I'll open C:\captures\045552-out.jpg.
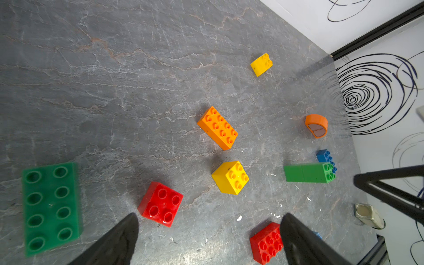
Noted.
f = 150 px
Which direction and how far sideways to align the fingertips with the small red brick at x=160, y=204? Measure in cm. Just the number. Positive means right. -5.0
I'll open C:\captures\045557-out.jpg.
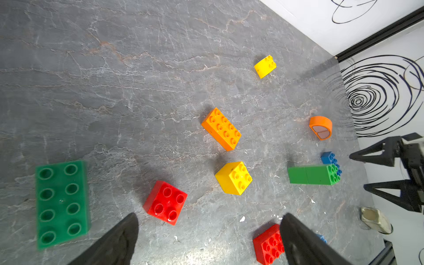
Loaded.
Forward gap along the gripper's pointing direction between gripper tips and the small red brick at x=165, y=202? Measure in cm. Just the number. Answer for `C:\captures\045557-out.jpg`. 4.4
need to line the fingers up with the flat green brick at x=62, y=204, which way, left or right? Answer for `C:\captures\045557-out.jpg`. left
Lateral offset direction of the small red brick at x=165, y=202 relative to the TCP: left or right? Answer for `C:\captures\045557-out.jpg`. left
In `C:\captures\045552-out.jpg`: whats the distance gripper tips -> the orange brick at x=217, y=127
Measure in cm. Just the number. 14.7
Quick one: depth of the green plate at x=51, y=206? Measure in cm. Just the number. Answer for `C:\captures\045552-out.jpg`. 12.2
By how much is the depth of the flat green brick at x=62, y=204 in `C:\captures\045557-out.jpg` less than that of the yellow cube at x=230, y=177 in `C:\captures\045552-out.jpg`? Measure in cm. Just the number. 7.2
